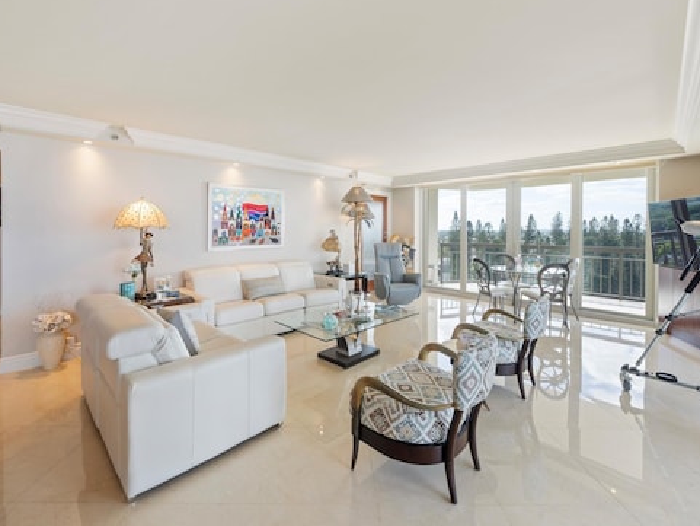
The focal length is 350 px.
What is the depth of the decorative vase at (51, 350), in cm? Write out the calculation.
Opposite edges: (51, 331), (51, 370)
Real span ≈ 37.3 cm
Apparent span = 370 - 331 = 39 px
Depth = focal length * real span / apparent span = 350 * 37.3 / 39 = 334.7 cm
